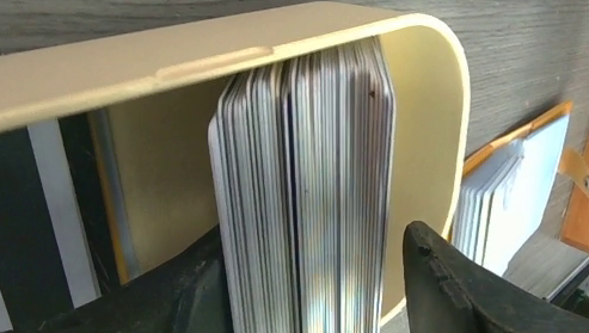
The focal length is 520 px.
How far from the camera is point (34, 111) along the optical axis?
0.250ft

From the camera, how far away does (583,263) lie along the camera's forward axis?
568 millimetres

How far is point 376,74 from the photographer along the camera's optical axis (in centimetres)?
12.3

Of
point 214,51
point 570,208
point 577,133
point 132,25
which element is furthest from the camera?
point 570,208

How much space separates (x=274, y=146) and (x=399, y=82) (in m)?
0.074

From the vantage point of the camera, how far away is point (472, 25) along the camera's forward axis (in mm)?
235

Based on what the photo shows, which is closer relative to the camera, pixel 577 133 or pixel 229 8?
pixel 229 8

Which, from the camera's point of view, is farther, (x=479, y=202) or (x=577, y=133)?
(x=577, y=133)

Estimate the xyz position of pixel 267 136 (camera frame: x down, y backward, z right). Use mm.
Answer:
(-6, -111, -6)

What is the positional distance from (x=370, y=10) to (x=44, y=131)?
0.084 m

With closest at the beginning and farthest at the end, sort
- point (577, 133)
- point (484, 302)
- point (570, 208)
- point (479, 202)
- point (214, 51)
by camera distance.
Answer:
point (484, 302) < point (214, 51) < point (479, 202) < point (577, 133) < point (570, 208)

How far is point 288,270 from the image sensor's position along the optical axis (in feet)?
0.418

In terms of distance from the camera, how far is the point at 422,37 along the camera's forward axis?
0.145 metres

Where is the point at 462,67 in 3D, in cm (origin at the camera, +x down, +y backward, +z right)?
(-3.0, -15.4, 5.2)

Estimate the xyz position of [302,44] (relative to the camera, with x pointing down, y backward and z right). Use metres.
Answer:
(-0.025, -0.107, 0.002)

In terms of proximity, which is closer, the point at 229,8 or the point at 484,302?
the point at 484,302

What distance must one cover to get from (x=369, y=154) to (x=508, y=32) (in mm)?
176

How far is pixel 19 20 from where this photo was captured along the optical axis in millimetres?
111

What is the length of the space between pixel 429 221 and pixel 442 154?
0.086ft

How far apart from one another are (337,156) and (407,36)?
0.156 ft

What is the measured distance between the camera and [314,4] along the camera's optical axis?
15.2 cm

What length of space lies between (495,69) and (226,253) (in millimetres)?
208

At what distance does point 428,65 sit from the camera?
0.520ft
